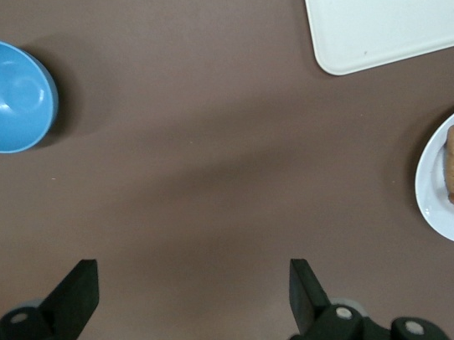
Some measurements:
1. Does the blue bowl at 1,95 lie closer than 20 centimeters to the tips of the claw?
No.
